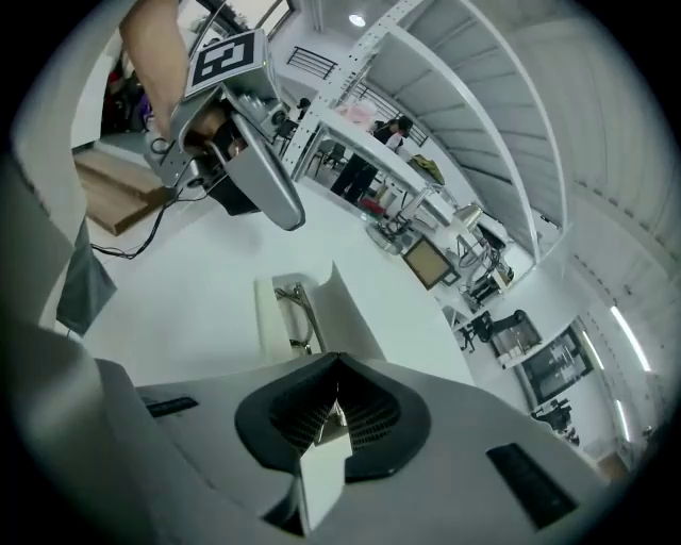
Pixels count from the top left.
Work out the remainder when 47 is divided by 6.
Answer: The remainder is 5, since 6 times 7 is 42.
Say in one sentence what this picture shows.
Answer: It shows a wide-angle view from a gripper over a white table, with another handheld gripper device nearby and a workshop-like room behind.
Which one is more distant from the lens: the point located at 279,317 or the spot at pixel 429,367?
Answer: spot at pixel 429,367
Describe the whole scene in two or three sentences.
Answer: A fisheye view looks over a white table in a bright indoor workspace, with the gripper's dark jaws in the foreground holding something pale and thin. A hand at the upper left holds another gripper-like device, and an open white holder with metal items inside sits on the table. Farther back are white metal shelving, assorted equipment, and people in the background.
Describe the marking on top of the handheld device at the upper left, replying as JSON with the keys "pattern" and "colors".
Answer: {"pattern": "square blocky fiducial-style marker", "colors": ["black", "white"]}
